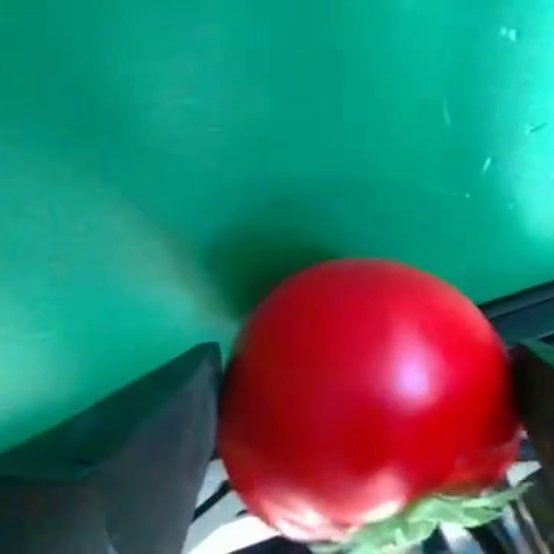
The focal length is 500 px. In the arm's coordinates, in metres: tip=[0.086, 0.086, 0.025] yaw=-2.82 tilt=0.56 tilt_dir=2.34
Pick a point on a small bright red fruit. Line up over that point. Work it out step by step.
Small bright red fruit: at (365, 393)
Spot straight below the gripper: (378, 360)
Gap right in the image ≈ -0.008 m
Gap up in the image ≈ 0.014 m, after correcting for the viewing angle (in raw pixels, the point is below the landing spot)
Image right, in the arm's axes = (cos(yaw), sin(yaw)) = (cos(-2.82), sin(-2.82)) = (-0.949, -0.316)
Image up, in the arm's axes = (-sin(yaw), cos(yaw)) = (0.316, -0.949)
Move = gap right × image right + gap up × image up = -0.008 × (-0.949, -0.316) + 0.014 × (0.316, -0.949) = (0.012, -0.011) m
New position = tip + move = (0.086, 0.086) + (0.012, -0.011) = (0.098, 0.075) m
Distance to move = √(0.012² + (-0.011)²) = 0.016 m
Lined up before the move (within 0.02 m)? 0.016 < 0.02, so yes
